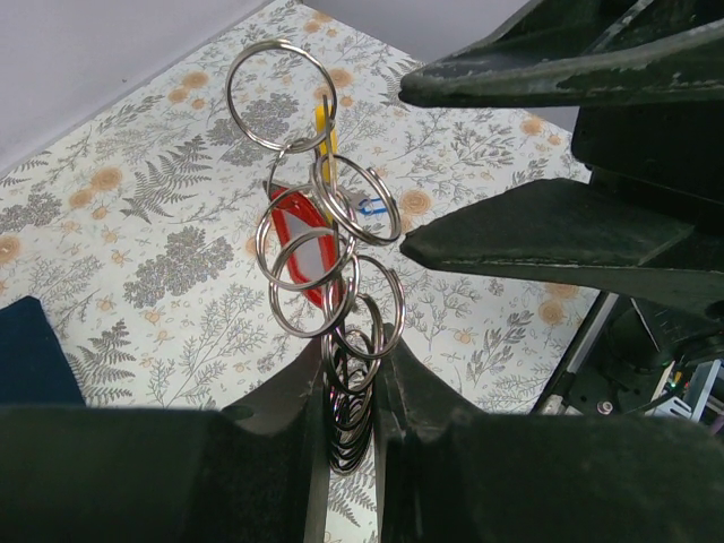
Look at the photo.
The along-axis distance from the fingertips to the dark blue cloth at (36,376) works out to 12.1 cm.
Relative to the end effector, the dark blue cloth falls on the left.
